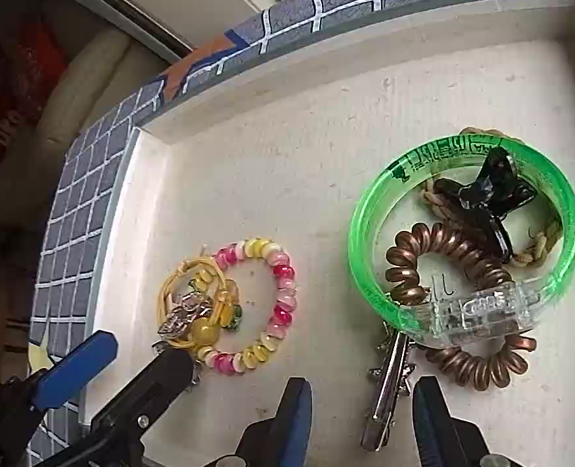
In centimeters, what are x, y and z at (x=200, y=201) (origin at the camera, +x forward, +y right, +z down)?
(24.2, -5.4, -2.0)

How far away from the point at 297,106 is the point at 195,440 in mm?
188

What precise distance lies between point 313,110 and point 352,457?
0.17m

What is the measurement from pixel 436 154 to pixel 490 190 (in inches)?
1.02

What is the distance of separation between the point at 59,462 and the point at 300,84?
21.0cm

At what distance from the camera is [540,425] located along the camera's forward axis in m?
0.10

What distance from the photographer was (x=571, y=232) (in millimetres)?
92

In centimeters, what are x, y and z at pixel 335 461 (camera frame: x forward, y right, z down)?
(13.8, 1.6, 8.9)

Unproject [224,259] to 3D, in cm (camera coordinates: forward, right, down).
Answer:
(20.0, -3.2, 1.2)

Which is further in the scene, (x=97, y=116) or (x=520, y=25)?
(x=97, y=116)

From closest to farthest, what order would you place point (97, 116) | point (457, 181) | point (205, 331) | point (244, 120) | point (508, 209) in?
point (508, 209)
point (457, 181)
point (205, 331)
point (244, 120)
point (97, 116)

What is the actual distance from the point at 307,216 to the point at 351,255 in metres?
0.06

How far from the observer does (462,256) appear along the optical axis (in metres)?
0.12

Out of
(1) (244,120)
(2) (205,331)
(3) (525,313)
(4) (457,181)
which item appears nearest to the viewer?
(3) (525,313)

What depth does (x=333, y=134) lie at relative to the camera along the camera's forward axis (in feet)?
0.63

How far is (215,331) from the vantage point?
187 mm

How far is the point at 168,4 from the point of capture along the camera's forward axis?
927 mm

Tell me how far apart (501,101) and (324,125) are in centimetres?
8.8

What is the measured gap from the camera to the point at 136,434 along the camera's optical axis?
0.406ft

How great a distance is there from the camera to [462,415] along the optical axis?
4.55 inches

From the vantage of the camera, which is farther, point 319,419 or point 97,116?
point 97,116

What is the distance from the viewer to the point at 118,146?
1.209 ft

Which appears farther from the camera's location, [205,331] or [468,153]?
[205,331]
